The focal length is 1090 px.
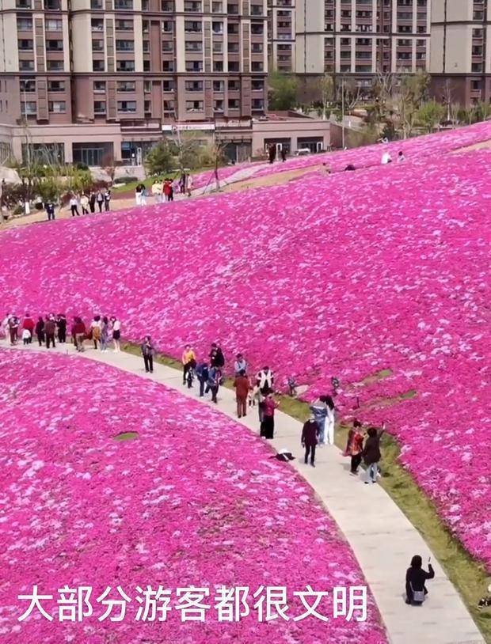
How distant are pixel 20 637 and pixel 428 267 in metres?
27.9

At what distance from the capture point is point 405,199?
5644 centimetres

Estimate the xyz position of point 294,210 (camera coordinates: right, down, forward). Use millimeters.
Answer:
(2747, -6220, 60594)

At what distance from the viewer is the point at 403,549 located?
2738 centimetres

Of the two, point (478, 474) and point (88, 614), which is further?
point (478, 474)

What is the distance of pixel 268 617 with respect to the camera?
23234mm

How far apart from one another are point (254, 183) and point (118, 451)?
4802 centimetres

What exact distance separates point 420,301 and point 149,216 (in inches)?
1110

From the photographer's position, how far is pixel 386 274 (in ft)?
156

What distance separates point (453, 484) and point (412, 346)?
1068cm

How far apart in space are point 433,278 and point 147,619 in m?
25.4

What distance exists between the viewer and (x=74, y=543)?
89.9 feet

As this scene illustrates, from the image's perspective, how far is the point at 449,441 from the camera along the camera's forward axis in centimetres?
3272

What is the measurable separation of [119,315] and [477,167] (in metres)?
21.2

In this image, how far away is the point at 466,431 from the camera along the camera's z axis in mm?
32812

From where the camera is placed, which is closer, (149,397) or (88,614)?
(88,614)

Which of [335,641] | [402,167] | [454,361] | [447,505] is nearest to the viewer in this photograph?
[335,641]

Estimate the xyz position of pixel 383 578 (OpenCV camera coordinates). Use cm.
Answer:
(325, 604, 2566)

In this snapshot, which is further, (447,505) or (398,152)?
(398,152)

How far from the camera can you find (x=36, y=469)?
32.8m

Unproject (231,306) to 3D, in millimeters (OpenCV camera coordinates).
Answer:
(-633, -706, 49875)

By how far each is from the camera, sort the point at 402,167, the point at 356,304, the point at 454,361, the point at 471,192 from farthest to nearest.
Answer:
the point at 402,167, the point at 471,192, the point at 356,304, the point at 454,361

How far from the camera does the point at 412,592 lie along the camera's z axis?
24.3m
